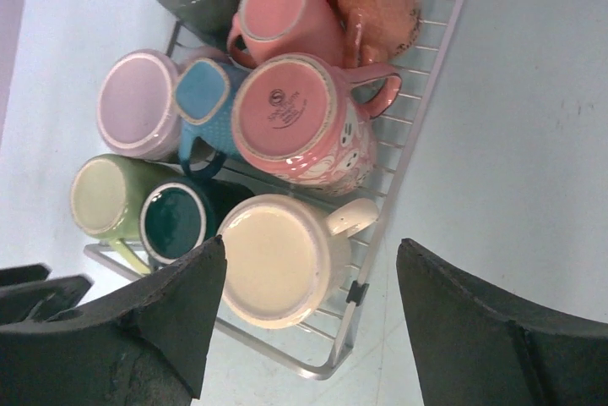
For someone standing across from the camera and looking straight back at it, is the round cream mug at (278, 262) to the left or right of the lilac mug at (134, 102)?
A) left B) right
A
Suppose the wrist-camera picture is spun 180 degrees. Of the round cream mug at (278, 262) or the blue mug at (206, 97), which ends up closer to the image's bottom?
A) the blue mug B) the round cream mug
A
Sharing only one half of the picture, left or right, which half would mostly leave out the lilac mug at (134, 102)?
A) left B) right
B
